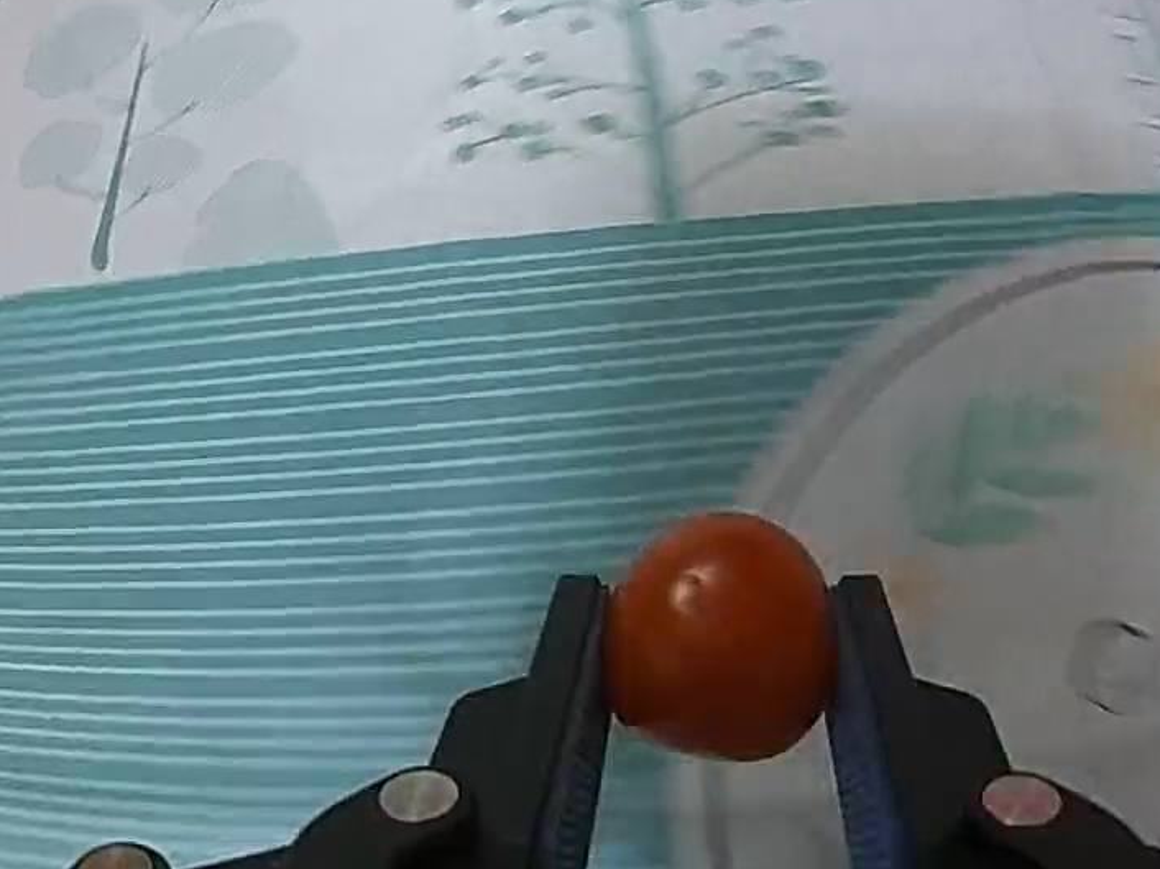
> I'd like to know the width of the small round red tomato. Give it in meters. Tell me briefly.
Approximately 0.024 m.
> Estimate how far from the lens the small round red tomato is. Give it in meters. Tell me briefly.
Roughly 0.101 m.
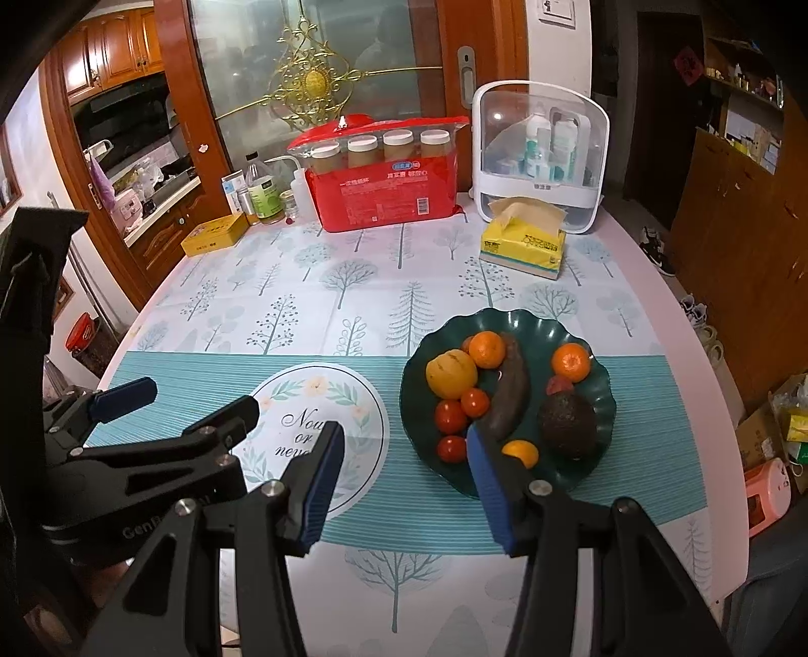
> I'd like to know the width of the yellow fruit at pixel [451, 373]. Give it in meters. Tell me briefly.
Approximately 0.052 m.
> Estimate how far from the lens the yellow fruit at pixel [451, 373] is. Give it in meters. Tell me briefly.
Roughly 0.300 m.
